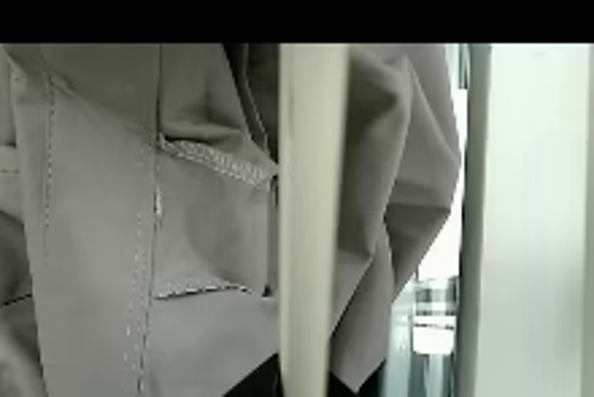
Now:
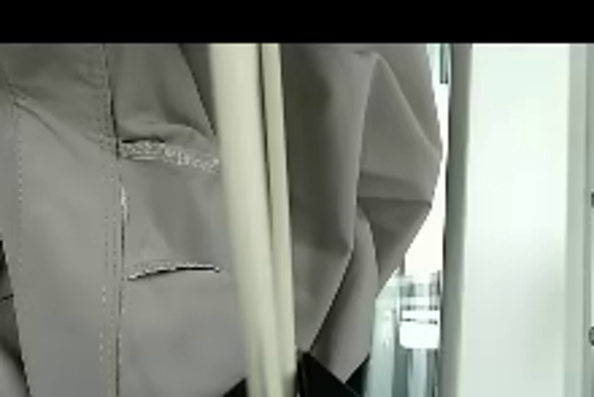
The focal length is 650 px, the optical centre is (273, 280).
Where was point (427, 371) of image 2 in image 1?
[444, 376]
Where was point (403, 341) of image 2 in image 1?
[417, 347]
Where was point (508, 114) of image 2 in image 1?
[527, 119]
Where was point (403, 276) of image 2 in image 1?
[419, 282]
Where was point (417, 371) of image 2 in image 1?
[433, 376]
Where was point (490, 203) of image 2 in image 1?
[508, 209]
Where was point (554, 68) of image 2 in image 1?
[575, 73]
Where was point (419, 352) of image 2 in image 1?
[436, 357]
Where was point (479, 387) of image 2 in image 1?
[495, 393]
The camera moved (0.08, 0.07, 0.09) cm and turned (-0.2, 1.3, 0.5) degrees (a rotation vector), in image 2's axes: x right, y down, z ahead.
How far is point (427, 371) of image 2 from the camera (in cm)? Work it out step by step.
In image 1: (444, 376)
Lens distortion: small
With the camera's turn undone = (444, 376) rotated by (0.2, -1.3, -0.5) degrees = (429, 372)
Parallax in x = 429 − 427 = 2 px, too small to triangulate
Estimated depth ≈ 29.6 cm
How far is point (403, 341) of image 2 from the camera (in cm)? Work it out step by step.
In image 1: (417, 347)
Lens distortion: small
With the camera's turn undone = (417, 347) rotated by (0.2, -1.3, -0.5) degrees = (402, 343)
Parallax in y = 343 − 341 = 2 px, too small to triangulate
Estimated depth ≈ 29.3 cm
